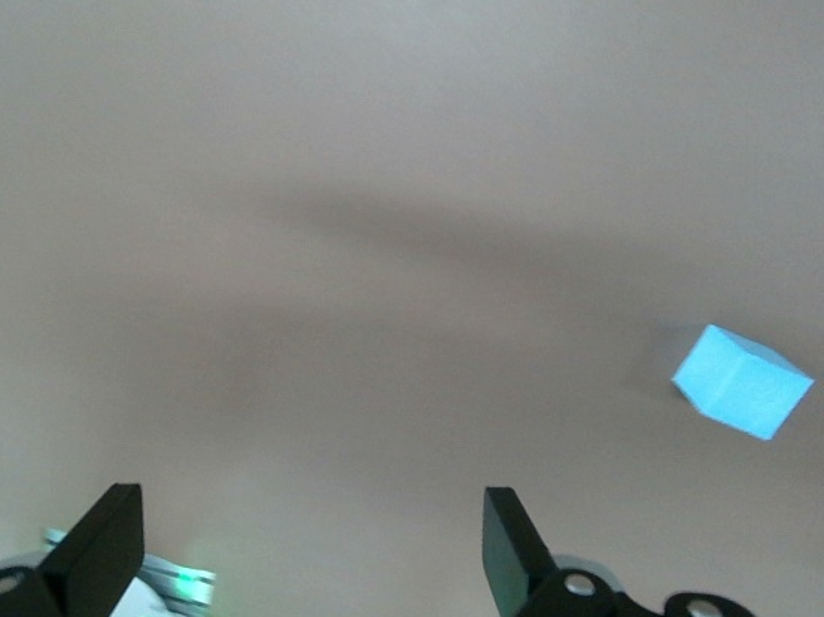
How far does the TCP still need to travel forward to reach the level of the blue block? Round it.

0.27 metres

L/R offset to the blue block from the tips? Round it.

right by 0.31 metres

